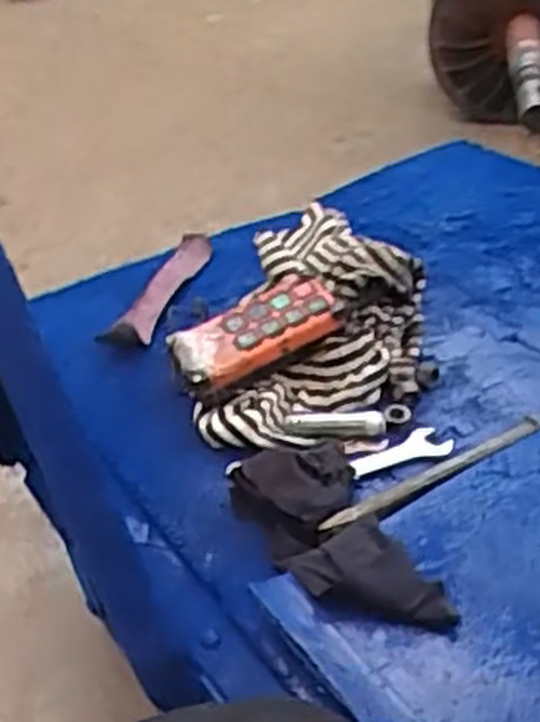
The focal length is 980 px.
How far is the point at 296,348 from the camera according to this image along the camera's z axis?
903mm

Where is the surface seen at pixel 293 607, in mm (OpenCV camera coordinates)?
(17, 179, 697)

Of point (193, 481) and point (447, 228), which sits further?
point (447, 228)

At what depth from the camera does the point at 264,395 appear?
0.877 meters

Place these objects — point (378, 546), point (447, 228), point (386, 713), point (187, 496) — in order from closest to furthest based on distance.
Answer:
point (386, 713), point (378, 546), point (187, 496), point (447, 228)

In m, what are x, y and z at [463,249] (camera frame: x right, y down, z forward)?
(0.218, -0.123, 1.117)

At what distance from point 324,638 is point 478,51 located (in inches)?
56.09

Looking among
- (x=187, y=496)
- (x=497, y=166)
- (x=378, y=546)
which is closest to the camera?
(x=378, y=546)

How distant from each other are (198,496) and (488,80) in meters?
1.307

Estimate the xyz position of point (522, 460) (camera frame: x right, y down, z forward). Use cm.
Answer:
(20.9, 8.3, 80.4)

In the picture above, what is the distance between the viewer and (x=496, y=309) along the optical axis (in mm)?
1022

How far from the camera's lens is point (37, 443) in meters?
0.713

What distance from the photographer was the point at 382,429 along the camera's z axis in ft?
2.846

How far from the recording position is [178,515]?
0.785 metres

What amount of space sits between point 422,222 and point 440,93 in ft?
2.691

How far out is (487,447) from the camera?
0.832 metres

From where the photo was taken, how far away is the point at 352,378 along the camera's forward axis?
0.905m

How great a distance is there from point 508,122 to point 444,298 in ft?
3.086

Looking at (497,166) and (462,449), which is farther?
(497,166)

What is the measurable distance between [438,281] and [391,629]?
47.8cm

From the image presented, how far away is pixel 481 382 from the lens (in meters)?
0.932

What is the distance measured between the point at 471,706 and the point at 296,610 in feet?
0.454

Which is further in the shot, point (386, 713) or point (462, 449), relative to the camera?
point (462, 449)
